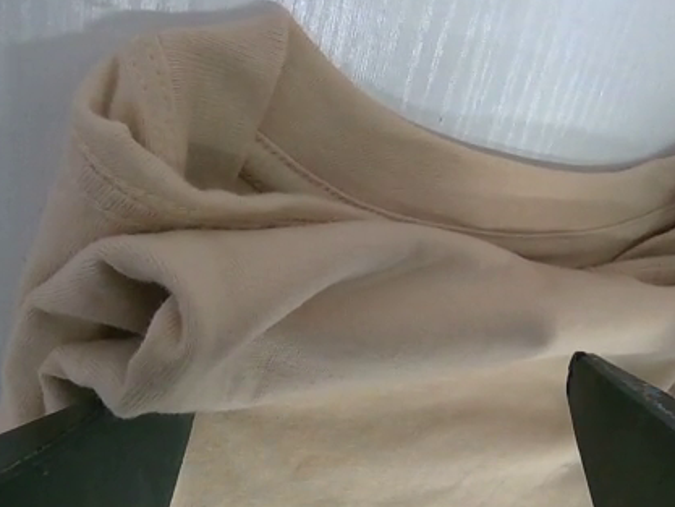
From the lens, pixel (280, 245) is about 12.2 cm away.
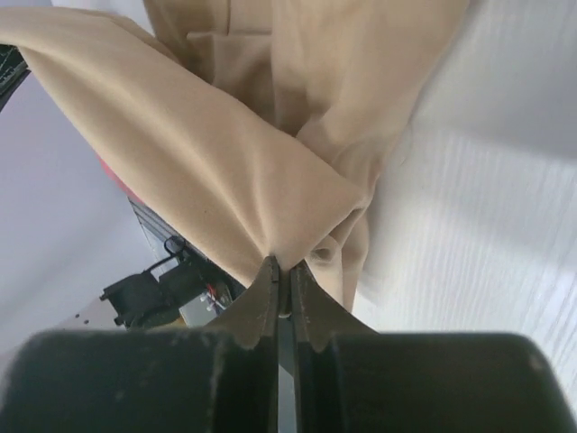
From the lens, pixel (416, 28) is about 14.2 cm away.
